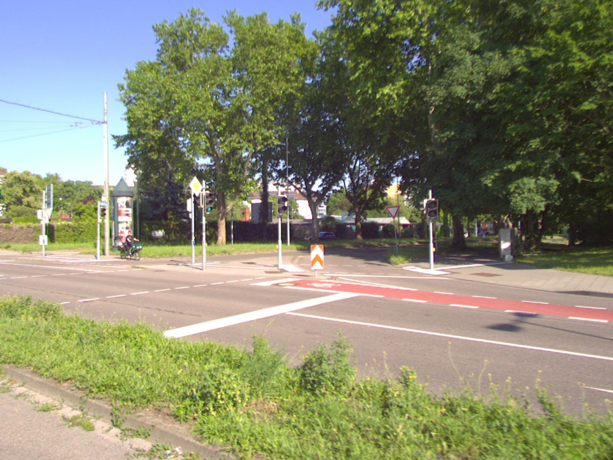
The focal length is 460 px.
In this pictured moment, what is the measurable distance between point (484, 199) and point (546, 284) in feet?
26.0

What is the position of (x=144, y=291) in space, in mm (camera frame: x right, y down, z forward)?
(-4299, 1568, 11907)

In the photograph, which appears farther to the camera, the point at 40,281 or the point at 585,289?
the point at 40,281

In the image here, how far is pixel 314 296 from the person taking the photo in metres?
11.1

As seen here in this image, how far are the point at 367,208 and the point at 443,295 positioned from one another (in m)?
45.2

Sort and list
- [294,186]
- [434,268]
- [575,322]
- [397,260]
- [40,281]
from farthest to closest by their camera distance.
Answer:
[294,186] → [397,260] → [434,268] → [40,281] → [575,322]

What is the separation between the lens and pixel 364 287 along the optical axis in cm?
1323

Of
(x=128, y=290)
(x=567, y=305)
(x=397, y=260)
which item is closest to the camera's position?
(x=567, y=305)

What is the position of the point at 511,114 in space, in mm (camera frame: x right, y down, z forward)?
(8994, -4990, 21682)

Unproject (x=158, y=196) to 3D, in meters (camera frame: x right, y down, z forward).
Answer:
(-17.94, -3.92, 54.62)

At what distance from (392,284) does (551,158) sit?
9410mm

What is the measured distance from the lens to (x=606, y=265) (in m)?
17.9

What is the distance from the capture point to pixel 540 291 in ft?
46.2

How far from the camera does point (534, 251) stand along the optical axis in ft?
88.3

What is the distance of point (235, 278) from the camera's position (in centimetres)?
1609

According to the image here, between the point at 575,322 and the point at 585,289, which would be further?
the point at 585,289

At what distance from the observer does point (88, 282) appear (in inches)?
557

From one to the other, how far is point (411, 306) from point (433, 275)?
10293mm

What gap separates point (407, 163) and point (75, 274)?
4694 cm

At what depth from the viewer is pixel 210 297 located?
10716 millimetres

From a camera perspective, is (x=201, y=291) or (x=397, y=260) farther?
(x=397, y=260)

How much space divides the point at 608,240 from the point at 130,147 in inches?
1444

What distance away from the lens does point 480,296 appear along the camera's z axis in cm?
1195
